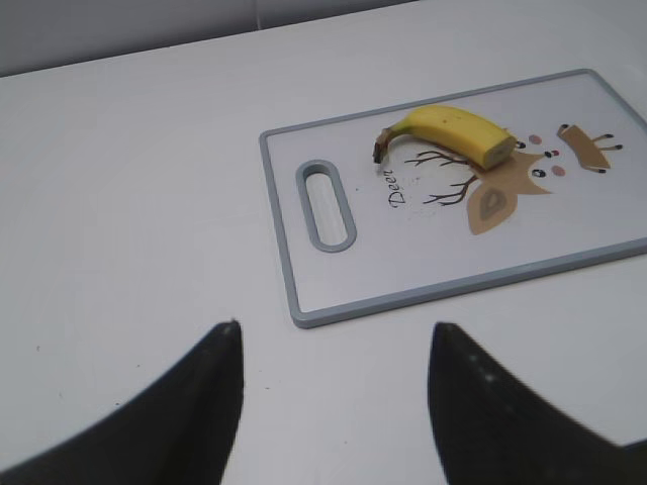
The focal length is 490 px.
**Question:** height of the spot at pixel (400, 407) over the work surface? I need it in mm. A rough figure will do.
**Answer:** Approximately 0 mm.

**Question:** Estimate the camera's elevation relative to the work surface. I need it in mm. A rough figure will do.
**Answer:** Approximately 335 mm.

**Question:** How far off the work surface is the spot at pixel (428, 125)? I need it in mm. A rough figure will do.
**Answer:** Approximately 27 mm.

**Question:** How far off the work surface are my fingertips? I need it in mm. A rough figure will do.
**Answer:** Approximately 222 mm.

